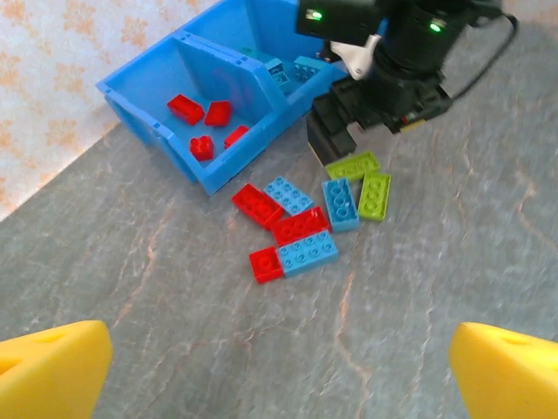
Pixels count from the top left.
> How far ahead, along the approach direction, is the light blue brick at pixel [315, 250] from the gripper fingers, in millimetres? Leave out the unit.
257
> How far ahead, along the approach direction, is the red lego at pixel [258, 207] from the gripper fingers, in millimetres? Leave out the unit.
323
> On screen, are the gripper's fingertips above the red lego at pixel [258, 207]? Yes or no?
No.
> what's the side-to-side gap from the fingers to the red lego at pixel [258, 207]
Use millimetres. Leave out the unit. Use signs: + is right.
-27
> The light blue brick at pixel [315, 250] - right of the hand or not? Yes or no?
Yes.
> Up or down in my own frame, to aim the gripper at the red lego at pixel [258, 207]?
down
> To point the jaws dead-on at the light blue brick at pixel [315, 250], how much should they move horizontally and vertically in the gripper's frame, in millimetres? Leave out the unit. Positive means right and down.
40, 136
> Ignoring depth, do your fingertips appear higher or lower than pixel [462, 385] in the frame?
Higher.
